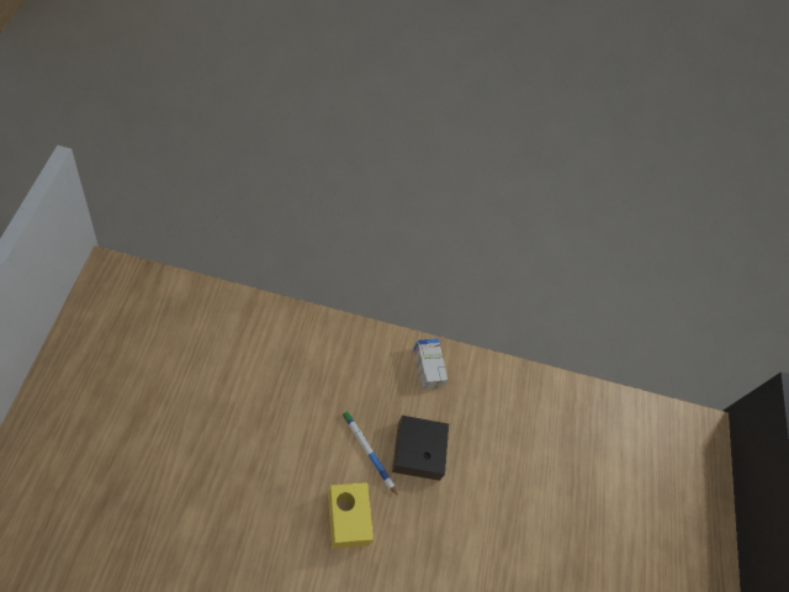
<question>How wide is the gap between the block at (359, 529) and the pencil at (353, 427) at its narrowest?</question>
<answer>3 centimeters.</answer>
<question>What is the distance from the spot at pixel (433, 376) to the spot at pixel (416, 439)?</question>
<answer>11 centimeters.</answer>
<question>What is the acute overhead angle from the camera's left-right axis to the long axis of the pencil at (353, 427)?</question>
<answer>56°.</answer>
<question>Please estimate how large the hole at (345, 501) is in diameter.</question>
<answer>3 centimeters.</answer>
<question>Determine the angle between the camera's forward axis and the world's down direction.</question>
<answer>33°.</answer>
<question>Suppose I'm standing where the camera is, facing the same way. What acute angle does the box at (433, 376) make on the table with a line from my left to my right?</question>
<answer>80°.</answer>
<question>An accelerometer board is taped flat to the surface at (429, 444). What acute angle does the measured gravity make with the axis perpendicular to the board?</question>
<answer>0°.</answer>
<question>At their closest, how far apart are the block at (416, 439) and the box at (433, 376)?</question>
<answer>6 centimeters.</answer>
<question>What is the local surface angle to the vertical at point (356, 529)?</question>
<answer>90°.</answer>
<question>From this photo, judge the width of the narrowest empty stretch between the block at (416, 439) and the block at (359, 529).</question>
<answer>5 centimeters.</answer>
